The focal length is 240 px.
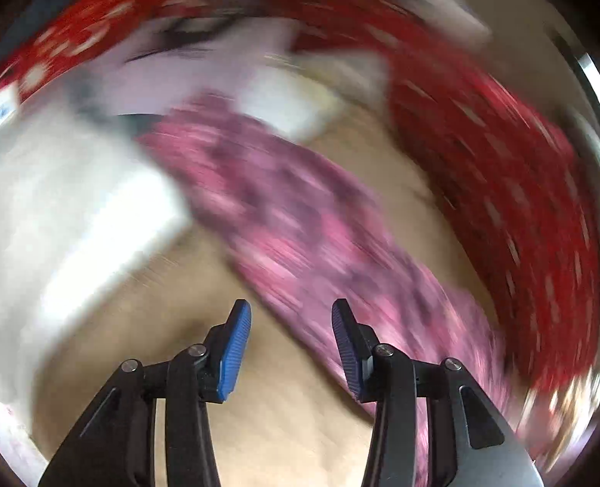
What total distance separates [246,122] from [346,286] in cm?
16.2

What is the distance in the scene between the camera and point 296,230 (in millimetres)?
165

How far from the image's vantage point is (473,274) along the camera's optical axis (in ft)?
0.94

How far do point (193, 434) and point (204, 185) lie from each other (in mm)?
149

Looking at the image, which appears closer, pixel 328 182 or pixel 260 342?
pixel 260 342

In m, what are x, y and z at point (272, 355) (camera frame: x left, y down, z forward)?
(0.017, 0.070, 0.136)

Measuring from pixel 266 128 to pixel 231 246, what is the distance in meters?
0.12

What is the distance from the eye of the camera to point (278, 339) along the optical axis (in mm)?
141

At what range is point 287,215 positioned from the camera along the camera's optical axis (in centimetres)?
16.6

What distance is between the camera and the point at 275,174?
17.6 centimetres

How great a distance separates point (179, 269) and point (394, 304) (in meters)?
0.17

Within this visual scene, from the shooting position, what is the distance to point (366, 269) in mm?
181

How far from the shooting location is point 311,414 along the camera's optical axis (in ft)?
0.43

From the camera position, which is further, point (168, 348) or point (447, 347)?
point (447, 347)

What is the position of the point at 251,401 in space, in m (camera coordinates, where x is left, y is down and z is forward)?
(0.029, 0.097, 0.120)

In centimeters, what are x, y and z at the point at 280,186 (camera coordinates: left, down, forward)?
(1.5, -4.2, 17.3)

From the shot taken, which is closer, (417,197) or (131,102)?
(131,102)

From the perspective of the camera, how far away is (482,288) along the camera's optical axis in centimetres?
29.2

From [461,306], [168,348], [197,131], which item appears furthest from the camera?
[461,306]

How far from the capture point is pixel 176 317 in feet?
0.41

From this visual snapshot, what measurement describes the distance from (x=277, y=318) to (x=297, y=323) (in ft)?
0.04

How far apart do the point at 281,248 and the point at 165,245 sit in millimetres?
77

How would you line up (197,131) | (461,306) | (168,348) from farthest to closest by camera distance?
(461,306) → (197,131) → (168,348)
